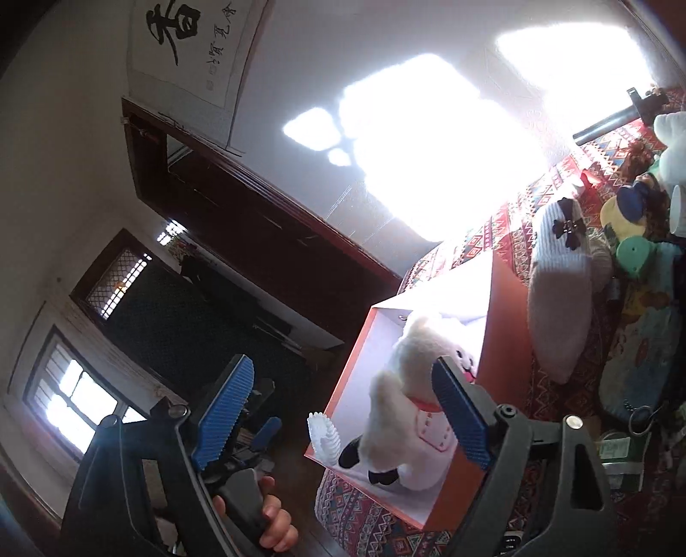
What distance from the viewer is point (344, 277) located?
1.781 m

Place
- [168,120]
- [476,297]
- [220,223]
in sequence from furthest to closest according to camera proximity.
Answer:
[220,223] → [168,120] → [476,297]

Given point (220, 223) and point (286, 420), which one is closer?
point (220, 223)

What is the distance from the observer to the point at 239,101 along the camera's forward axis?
0.625 m

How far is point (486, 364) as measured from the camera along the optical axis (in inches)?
8.70

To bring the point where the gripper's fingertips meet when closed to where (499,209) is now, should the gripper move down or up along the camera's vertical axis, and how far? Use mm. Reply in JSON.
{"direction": "up", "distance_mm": 211}

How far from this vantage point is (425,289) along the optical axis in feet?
1.301

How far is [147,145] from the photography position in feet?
3.198

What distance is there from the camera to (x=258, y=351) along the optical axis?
74.82 inches

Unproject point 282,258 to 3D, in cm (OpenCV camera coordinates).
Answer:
(-35.2, -15.6, 160.9)

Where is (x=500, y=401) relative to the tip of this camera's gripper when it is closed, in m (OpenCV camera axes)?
(0.165, 0.085, 0.085)

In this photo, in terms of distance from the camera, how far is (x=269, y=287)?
1522mm

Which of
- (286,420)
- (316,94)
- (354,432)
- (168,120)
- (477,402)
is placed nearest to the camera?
(477,402)

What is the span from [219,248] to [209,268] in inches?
11.17

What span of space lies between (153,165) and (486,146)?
1.690m

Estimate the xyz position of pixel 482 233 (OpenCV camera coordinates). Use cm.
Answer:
(33.5, -11.8, 54.3)

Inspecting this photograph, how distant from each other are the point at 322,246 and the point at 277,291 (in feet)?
1.508

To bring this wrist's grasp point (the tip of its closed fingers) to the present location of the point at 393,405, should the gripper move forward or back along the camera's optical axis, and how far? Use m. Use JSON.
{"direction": "forward", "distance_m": 0.119}

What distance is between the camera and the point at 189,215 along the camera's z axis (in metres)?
1.380

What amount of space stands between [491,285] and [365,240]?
679mm

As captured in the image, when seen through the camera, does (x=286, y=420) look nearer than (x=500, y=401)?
No

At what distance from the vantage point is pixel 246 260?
1.493m

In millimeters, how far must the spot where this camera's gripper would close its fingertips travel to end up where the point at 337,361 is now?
1770

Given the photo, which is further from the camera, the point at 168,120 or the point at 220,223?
the point at 220,223

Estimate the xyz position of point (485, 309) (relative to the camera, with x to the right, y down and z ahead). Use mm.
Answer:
(232, 41, 371)

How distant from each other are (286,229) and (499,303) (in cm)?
156.4

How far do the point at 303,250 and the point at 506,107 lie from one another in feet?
4.762
